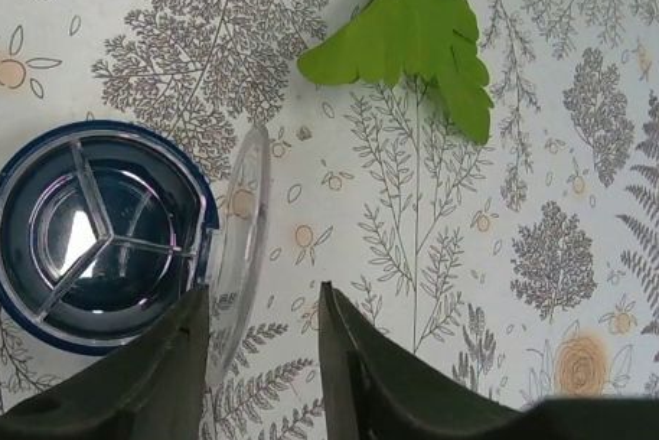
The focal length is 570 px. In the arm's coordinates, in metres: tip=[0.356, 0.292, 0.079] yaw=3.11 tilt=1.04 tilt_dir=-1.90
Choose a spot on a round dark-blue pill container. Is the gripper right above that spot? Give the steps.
Round dark-blue pill container: at (98, 235)
Where the gripper would land: (188, 295)
Error right in the image ≈ -0.034 m
Error up in the image ≈ 0.020 m
Image right, in the arm's axes = (cos(yaw), sin(yaw)) = (cos(3.11), sin(3.11)) = (-1.000, 0.032)
Image up, in the arm's axes = (-sin(yaw), cos(yaw)) = (-0.032, -1.000)
Move = error right * image right + error up * image up = -0.034 * (-1.000, 0.032) + 0.020 * (-0.032, -1.000) = (0.033, -0.021) m
Target = tip + move = (0.356, 0.292) + (0.033, -0.021) = (0.389, 0.271) m
Length of the move = sqrt(0.033^2 + (-0.021)^2) = 0.039 m
Lined up (within 0.02 m)? 0.039 >= 0.02, so no
